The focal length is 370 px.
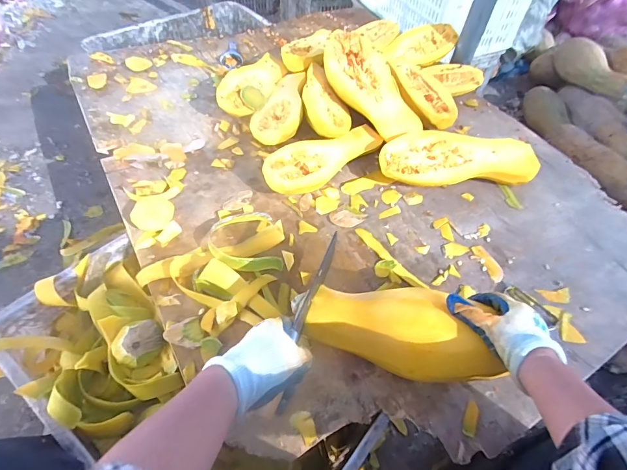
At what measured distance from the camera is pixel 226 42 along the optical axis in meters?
1.142

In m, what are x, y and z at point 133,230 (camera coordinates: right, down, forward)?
(-0.314, -0.008, 0.666)

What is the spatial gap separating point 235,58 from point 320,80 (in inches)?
11.92

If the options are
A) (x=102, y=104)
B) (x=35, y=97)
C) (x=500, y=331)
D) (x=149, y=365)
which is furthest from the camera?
(x=35, y=97)

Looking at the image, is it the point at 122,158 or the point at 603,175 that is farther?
the point at 603,175

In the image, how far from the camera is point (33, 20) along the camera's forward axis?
1.763m

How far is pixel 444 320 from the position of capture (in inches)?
18.70

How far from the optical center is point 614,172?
1002mm

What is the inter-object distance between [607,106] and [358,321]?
1.508m

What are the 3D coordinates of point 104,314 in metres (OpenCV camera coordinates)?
(-0.310, 0.119, 0.567)

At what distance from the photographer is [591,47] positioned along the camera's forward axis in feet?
4.818

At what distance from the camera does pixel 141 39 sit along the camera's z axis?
1.189m

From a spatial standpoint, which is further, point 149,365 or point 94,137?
point 94,137

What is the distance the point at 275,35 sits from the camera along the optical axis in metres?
1.202

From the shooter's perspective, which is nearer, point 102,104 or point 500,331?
point 500,331

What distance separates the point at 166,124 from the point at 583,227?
0.927 metres

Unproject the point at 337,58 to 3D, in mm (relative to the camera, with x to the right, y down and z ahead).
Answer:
(58, -415, 875)

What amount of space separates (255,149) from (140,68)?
1.501ft

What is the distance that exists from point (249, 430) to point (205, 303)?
0.199m

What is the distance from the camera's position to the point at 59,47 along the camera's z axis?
1641 millimetres

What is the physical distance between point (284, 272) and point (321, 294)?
0.362ft

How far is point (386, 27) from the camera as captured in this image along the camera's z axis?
111.7 centimetres

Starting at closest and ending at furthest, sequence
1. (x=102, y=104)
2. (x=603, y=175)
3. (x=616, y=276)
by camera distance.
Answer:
(x=616, y=276) < (x=102, y=104) < (x=603, y=175)
